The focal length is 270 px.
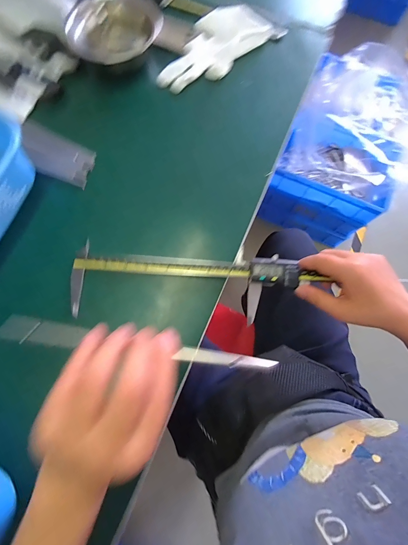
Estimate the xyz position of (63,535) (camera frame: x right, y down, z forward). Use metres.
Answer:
(-0.096, 0.179, 0.180)

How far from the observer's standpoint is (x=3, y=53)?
39.6cm

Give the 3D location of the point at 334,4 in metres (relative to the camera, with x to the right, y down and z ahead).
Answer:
(0.654, -1.342, 1.356)

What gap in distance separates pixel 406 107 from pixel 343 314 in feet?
4.34

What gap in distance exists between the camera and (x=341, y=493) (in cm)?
19.0

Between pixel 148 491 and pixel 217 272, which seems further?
pixel 148 491

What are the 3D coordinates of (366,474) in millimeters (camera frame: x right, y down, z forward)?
(121, 149, 196)

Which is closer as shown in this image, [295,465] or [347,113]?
[295,465]

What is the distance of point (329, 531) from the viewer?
0.17m

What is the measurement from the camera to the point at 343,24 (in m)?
1.37

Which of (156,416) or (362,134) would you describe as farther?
(362,134)

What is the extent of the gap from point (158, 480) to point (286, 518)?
2.584 feet

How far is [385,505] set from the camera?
0.17 meters

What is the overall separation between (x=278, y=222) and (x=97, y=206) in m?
0.82

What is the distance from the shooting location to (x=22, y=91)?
15.36 inches

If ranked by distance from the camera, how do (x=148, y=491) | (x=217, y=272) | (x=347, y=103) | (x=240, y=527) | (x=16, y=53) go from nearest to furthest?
(x=240, y=527) → (x=217, y=272) → (x=16, y=53) → (x=148, y=491) → (x=347, y=103)

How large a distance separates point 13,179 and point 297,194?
2.747ft

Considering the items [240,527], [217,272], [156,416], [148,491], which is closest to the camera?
[156,416]

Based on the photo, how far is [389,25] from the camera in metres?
1.30

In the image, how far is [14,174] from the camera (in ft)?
1.09

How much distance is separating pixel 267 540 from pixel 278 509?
20 millimetres

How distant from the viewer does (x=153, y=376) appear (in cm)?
16.6

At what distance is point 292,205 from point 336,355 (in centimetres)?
64.1
